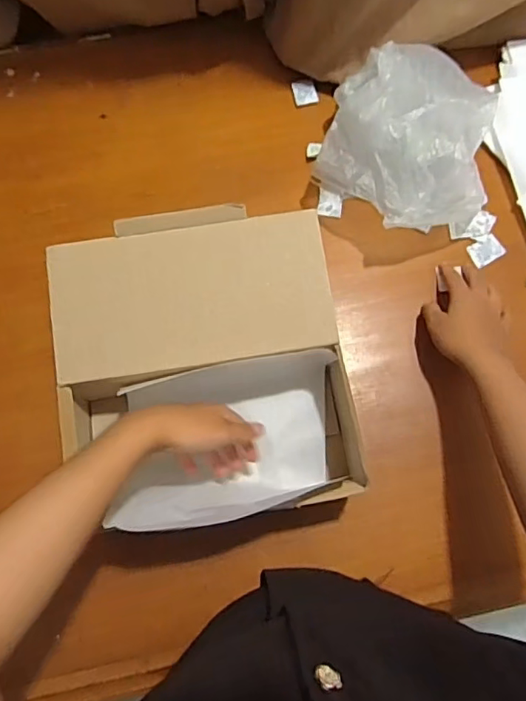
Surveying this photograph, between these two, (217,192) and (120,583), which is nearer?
(120,583)

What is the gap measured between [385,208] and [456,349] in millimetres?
165

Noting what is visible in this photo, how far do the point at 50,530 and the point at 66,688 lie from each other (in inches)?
10.38

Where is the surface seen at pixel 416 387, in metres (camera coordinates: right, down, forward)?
(0.171, 0.041, 0.606)

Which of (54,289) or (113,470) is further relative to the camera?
(54,289)

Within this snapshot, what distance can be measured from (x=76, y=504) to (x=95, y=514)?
0.063ft

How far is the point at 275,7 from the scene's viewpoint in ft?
2.182

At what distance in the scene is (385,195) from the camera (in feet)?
1.869

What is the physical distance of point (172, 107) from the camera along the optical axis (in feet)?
2.245

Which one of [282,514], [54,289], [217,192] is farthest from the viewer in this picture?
[217,192]

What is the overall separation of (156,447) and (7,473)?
9.57 inches

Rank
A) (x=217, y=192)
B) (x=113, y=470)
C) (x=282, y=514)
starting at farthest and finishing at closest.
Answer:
(x=217, y=192), (x=282, y=514), (x=113, y=470)

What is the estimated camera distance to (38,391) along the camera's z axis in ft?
1.981

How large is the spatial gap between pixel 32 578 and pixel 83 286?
0.905 ft

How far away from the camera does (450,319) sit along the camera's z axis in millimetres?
563

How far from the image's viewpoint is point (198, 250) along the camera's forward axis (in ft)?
1.780

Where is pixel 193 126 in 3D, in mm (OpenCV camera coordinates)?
(-87, -279, 678)

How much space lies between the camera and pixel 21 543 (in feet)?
1.153

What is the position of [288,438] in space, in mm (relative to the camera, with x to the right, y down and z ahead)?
(27, 94, 581)

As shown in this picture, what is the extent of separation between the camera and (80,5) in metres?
0.631

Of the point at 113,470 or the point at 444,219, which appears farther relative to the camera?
the point at 444,219

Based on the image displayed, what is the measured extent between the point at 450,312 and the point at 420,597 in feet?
0.948

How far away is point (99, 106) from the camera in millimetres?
685
